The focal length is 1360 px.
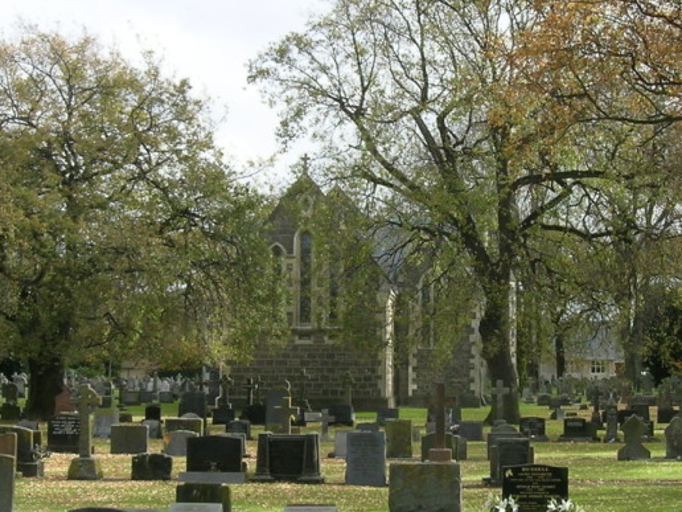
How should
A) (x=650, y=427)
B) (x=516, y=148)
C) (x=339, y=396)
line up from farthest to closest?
(x=339, y=396), (x=650, y=427), (x=516, y=148)

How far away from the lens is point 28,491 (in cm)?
2202

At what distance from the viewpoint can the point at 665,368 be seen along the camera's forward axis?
66462mm

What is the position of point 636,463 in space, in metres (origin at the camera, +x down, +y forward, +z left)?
(4.52, 29.55, -6.43)

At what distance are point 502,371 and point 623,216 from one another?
21.1 ft

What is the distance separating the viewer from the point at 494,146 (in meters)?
37.7

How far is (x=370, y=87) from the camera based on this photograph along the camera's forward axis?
41.1 m

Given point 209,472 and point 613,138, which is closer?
point 209,472

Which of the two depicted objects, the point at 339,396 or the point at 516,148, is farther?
the point at 339,396

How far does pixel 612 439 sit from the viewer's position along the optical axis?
36.2 metres

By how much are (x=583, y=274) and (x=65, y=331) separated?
46.7 ft

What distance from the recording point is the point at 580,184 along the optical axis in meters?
37.7

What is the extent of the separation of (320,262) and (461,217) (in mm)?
6318

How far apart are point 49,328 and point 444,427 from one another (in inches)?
508

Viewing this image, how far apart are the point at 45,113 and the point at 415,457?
15687mm

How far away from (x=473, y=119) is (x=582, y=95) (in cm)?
2171

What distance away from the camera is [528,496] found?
57.8 ft

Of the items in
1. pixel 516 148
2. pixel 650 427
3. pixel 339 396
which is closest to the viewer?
pixel 516 148

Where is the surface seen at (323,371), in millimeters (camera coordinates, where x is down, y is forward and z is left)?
(4451, 52759, 685)

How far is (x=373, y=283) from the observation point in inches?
1606

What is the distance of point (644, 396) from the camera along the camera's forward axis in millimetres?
47858

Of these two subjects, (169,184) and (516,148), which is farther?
(169,184)

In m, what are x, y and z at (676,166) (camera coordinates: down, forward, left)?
(-1.86, 28.16, -6.94)
